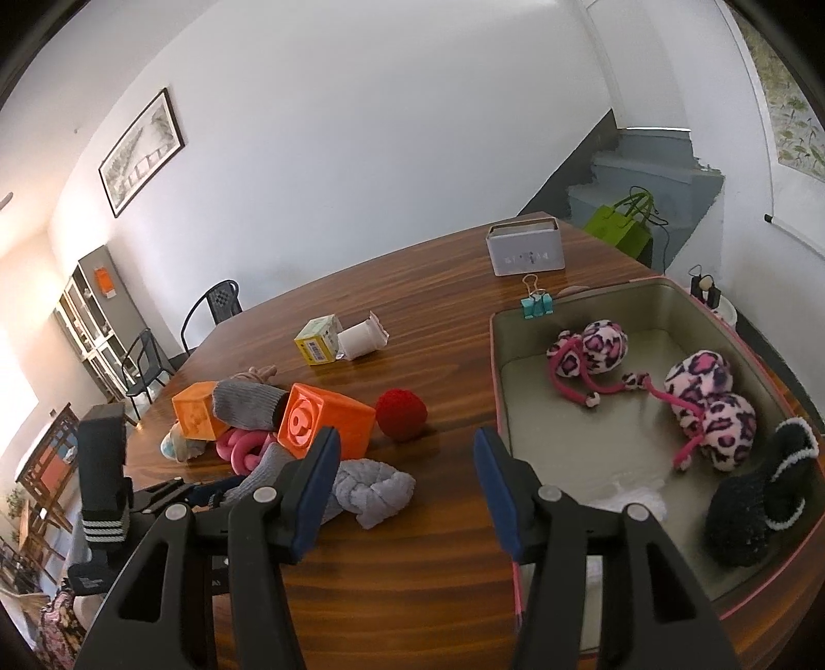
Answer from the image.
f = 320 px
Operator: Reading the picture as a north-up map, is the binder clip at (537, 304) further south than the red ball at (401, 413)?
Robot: no
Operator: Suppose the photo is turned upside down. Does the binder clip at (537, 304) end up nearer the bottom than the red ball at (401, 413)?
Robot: yes
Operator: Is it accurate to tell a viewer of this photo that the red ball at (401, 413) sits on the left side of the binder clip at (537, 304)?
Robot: yes
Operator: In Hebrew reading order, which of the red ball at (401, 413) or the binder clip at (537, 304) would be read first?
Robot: the binder clip
